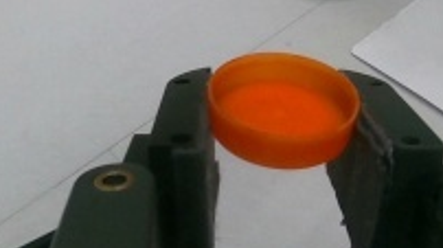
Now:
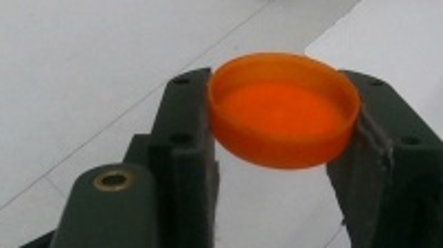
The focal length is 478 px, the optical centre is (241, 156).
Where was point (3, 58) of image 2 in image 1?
[68, 40]
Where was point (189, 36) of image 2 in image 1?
[243, 30]
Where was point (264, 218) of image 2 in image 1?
[315, 200]
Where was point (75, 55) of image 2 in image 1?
[136, 42]
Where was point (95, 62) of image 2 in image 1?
[155, 49]
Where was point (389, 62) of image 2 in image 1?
[432, 65]
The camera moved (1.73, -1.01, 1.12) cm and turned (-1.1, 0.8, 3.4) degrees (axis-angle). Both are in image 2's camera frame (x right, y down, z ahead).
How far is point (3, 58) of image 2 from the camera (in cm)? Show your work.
Match in image 1: (68, 40)
Lens distortion: small
Without the rotation = (68, 40) rotated by (1.1, -0.8, -3.4) degrees = (53, 40)
Parallax in x = 53 − 3 = 50 px
Pixels from centre = 53 − 241 = -188 px
Depth = (focal length × move right − pixels from centre × move ahead) ÷ parallax = (478 × 1.73 − (-188) × 1.12) ÷ 50 = (826.94 − (-210.56)) ÷ 50 = 1037.5 ÷ 50 = 20.8 cm
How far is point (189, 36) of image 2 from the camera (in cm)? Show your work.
Match in image 1: (243, 30)
Lens distortion: small
Without the rotation = (243, 30) rotated by (1.1, -0.8, -3.4) degrees = (229, 20)
Parallax in x = 229 − 189 = 40 px
Pixels from centre = 229 − 241 = -12 px
Depth = (focal length × move right − pixels from centre × move ahead) ÷ parallax = (478 × 1.73 − (-12) × 1.12) ÷ 40 = (826.94 − (-13.44)) ÷ 40 = 840.38 ÷ 40 = 21.0 cm
